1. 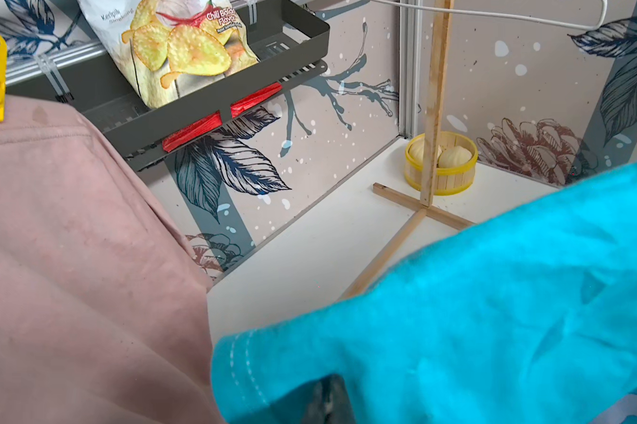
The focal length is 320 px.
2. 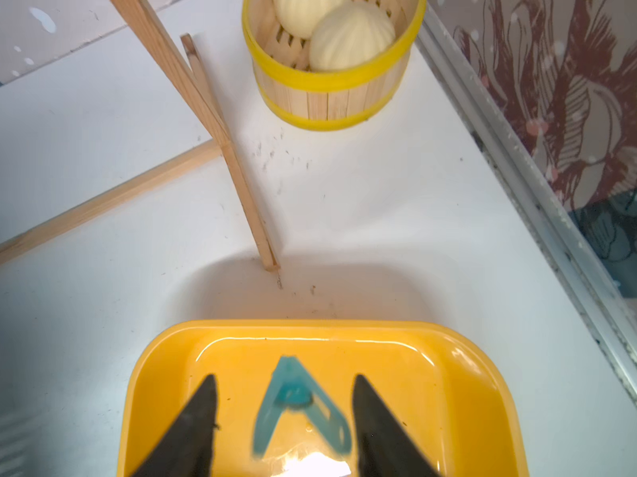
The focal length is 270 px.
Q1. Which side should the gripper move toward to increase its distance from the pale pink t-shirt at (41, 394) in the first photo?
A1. right

